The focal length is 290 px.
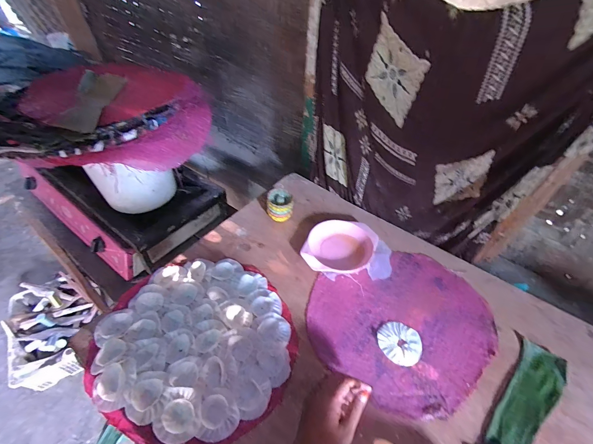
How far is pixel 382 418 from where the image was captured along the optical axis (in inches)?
18.16

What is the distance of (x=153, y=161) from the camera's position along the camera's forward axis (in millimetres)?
607

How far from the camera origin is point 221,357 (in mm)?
493

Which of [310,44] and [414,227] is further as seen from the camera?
[414,227]

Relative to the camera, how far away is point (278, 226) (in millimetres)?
715

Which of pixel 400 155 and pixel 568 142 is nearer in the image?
pixel 568 142

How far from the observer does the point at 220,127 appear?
1.183m

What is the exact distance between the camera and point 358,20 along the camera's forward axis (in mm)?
544

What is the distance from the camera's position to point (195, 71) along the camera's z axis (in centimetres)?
114.1

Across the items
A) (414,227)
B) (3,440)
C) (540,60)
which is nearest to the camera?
(540,60)

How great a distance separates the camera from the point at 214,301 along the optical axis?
55.8 cm

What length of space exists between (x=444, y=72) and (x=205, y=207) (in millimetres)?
692

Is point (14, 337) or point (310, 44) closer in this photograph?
point (310, 44)

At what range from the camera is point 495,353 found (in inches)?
21.26

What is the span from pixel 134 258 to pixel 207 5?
2.720 feet

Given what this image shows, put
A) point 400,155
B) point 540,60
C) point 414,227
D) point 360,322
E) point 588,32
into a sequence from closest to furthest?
point 588,32 < point 540,60 < point 360,322 < point 400,155 < point 414,227

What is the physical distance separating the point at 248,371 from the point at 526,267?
0.758 meters

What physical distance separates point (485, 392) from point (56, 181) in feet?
4.042

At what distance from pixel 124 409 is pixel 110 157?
1.426ft

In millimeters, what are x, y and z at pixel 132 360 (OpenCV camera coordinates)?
(-271, 230, 482)

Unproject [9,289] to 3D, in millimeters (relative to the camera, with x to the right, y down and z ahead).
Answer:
(-1638, 383, 1661)

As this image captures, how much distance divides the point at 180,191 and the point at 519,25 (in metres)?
0.876

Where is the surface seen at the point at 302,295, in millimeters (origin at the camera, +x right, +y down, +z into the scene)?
(13, 152, 601)
